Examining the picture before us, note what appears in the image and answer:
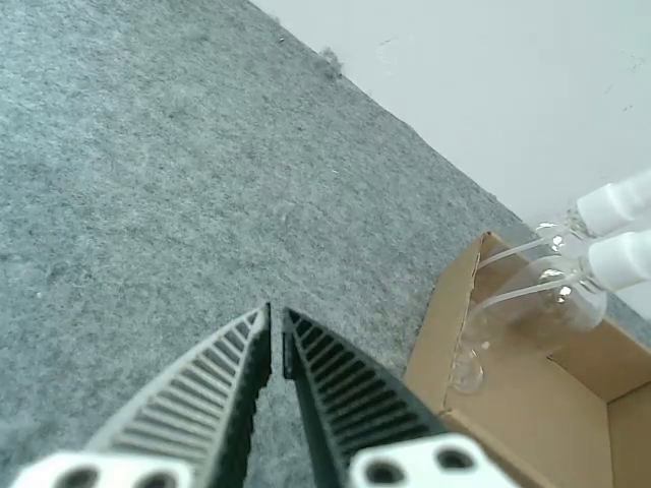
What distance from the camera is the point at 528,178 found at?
0.505 meters

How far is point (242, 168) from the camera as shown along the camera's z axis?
1.107 feet

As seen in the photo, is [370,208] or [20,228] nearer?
[20,228]

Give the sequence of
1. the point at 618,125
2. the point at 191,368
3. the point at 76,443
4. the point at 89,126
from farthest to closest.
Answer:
1. the point at 618,125
2. the point at 89,126
3. the point at 76,443
4. the point at 191,368

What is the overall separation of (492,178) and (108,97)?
1.300ft

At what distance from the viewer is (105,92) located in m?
0.320

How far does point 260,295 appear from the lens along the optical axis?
280 mm

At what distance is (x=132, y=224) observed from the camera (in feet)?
0.886

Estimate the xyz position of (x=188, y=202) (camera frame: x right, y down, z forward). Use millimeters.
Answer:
(-87, -31, 297)

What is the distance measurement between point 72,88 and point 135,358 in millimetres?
195

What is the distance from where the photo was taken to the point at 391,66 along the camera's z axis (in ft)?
1.631

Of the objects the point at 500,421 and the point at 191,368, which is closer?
the point at 191,368

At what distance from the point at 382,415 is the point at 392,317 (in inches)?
9.17

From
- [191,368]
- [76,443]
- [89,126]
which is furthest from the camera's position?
[89,126]

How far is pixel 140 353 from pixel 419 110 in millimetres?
401

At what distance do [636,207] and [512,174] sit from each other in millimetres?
288

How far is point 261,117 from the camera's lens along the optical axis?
1.251 ft

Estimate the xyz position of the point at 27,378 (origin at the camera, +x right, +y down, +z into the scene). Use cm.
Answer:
(-13.0, 5.6, 20.2)

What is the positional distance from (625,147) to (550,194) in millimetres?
82

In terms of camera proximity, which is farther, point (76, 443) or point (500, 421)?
point (500, 421)

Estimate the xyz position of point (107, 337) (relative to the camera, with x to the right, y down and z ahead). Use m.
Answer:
(-0.107, 0.043, 0.229)

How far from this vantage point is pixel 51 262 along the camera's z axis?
23.7 cm

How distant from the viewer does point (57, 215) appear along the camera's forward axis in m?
0.253
